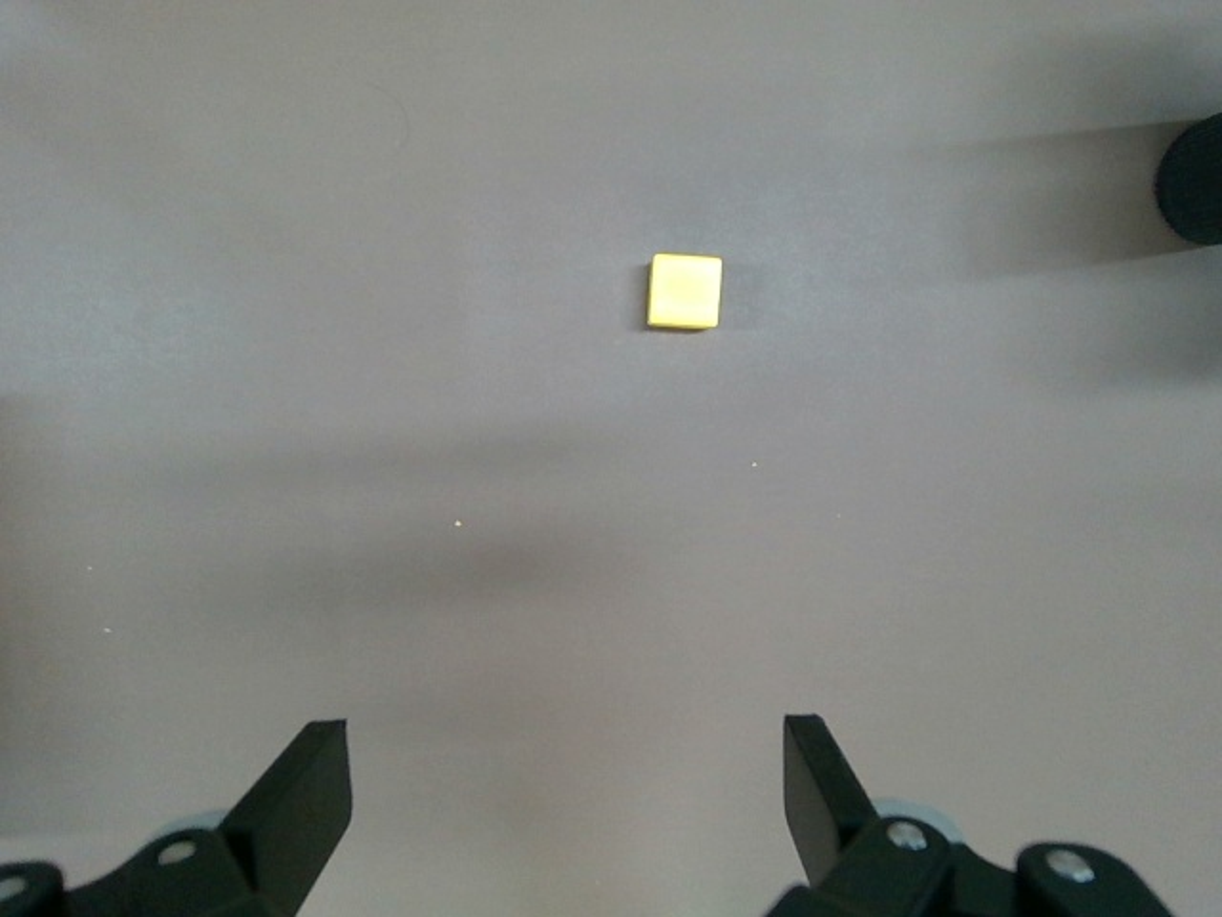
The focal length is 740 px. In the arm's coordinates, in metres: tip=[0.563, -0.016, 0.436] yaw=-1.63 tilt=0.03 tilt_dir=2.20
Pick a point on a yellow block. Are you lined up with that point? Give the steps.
Yellow block: pixel (684, 281)
Spot straight below the gripper: (610, 461)
Gap right in the picture ≈ 0.056 m
Gap up in the picture ≈ 0.136 m
Picture right, in the arm's axes = (cos(yaw), sin(yaw)) = (cos(-1.63), sin(-1.63)) = (-0.059, -0.998)
Picture up, in the arm's axes = (-sin(yaw), cos(yaw)) = (0.998, -0.059)
Move = gap right · picture right + gap up · picture up = 0.056 · (-0.059, -0.998) + 0.136 · (0.998, -0.059) = (0.132, -0.064) m
Goal = tip + move = (0.563, -0.016) + (0.132, -0.064) = (0.695, -0.080) m
Length of the move = √(0.132² + (-0.064)²) = 0.147 m
Lined up (within 0.02 m)? 0.147 ≥ 0.02, so no
